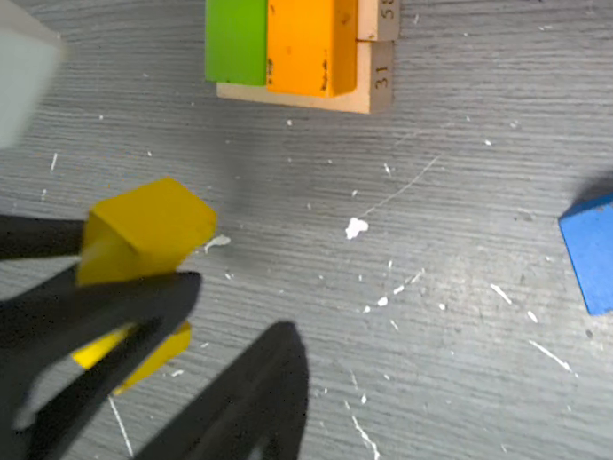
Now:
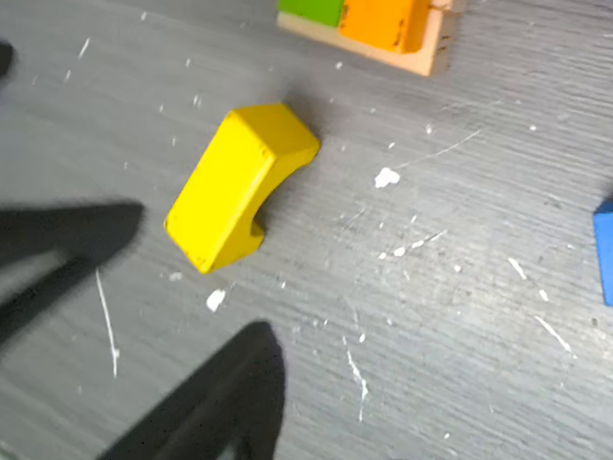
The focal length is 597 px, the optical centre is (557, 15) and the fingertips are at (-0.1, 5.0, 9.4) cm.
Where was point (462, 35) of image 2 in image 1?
[400, 63]
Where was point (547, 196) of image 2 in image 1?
[516, 211]
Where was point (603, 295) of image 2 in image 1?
[586, 304]
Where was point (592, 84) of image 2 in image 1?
[537, 83]
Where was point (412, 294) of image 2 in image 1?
[403, 343]
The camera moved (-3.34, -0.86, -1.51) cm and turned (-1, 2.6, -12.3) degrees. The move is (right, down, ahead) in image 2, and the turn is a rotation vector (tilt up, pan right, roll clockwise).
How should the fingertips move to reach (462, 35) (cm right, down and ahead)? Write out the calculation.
Same point in image 1: (400, 63)
Lens distortion: small
Corrected for the turn = (400, 63) rotated by (1, -2.6, 12.3) degrees = (365, 15)
Shift in x = 365 - 462 = -97 px
Pixels from centre = 365 - 557 = -192 px
Depth = (focal length * move right - pixels from centre * move ahead) / shift = (597 * (-3.34) - (-192) * (-1.51)) / (-97) = (-1993.98 - 289.92) / (-97) = -2283.9 / (-97) = 23.5 cm
Right of the camera = (x - centre x) * depth / focal length = (462 - 557) * 23.5 / 597 = -3.7 cm
Down from the camera = (y - centre y) * depth / focal length = (35 - 15) * 23.5 / 597 = 0.8 cm
From the fingertips = (right, down, depth) - fingertips = (-3.7, 0.8, 23.5) - (-0.1, 5.0, 9.4) = (-3.6, -4.2, 14.1) cm
Between the fingers? no
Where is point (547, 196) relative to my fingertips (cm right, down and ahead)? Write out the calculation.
Same point in image 1: (516, 211)
Lens distortion: small
Corrected for the turn = (516, 211) rotated by (1, -2.6, 12.3) degrees = (449, 185)
Shift in x = 449 - 547 = -98 px
Pixels from centre = 449 - 557 = -108 px
Depth = (focal length * move right - pixels from centre * move ahead) / shift = (597 * (-3.34) - (-108) * (-1.51)) / (-98) = (-1993.98 - 163.08) / (-98) = -2157.06 / (-98) = 22.0 cm
Right of the camera: about -0.3 cm
Down from the camera: about 6.2 cm
From the fingertips = (right, down, depth) - fingertips = (-0.3, 6.2, 22.0) - (-0.1, 5.0, 9.4) = (-0.2, 1.2, 12.6) cm
Between the fingers? no
